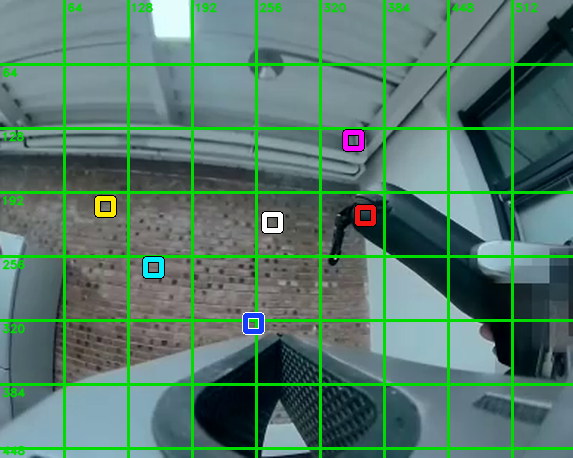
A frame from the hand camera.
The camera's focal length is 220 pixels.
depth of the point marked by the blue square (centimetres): 161
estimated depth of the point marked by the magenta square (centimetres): 198
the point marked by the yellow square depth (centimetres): 155
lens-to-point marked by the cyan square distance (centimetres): 154
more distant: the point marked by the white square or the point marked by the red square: point marked by the white square
